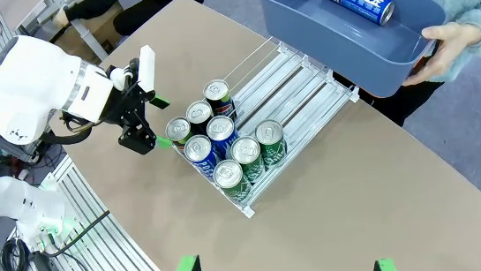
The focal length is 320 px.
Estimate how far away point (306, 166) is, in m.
0.682
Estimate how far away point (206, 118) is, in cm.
59.7
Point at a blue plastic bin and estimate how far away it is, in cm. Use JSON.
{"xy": [375, 56], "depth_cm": 43.1}
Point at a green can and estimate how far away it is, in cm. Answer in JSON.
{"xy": [230, 179], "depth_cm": 53.7}
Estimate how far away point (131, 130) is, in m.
0.483
